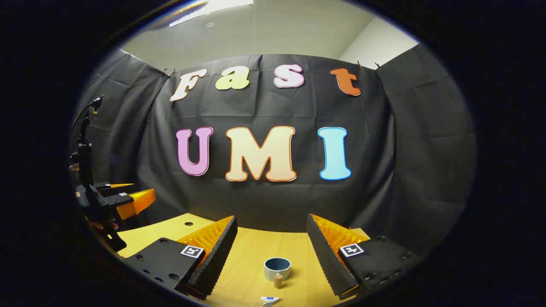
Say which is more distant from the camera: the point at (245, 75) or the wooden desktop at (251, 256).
The point at (245, 75).

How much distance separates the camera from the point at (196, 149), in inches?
27.3 in.

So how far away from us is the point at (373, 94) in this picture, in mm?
672 mm.

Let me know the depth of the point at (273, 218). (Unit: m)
0.677 m.

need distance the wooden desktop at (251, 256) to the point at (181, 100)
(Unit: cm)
103.0 cm.

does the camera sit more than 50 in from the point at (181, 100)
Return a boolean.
False

